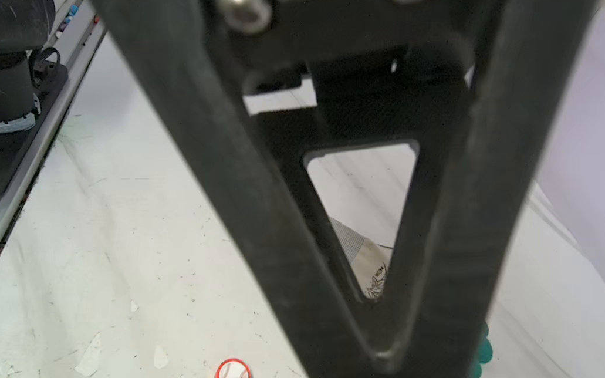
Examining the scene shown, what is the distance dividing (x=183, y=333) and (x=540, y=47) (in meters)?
0.31

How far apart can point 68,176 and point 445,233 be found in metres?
0.41

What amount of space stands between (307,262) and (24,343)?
0.30 meters

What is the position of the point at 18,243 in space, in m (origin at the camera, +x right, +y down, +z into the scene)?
(-0.226, 0.042, 0.316)

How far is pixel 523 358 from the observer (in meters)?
0.40

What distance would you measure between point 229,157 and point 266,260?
14 millimetres

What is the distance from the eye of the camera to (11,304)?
0.28 metres

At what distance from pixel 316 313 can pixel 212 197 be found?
0.02 m

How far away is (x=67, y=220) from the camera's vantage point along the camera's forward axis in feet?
1.13

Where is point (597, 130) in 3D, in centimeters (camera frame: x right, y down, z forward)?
(47.0, -8.4, 63.0)

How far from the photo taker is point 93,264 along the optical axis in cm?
32.3

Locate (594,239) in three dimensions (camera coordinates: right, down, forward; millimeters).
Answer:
(449, 75, 590)

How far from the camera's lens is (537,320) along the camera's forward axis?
1.453ft

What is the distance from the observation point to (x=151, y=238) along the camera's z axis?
0.36 meters

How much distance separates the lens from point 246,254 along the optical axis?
56mm

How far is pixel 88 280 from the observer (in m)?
0.31

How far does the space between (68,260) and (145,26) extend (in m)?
0.33

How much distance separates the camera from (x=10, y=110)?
1.230ft
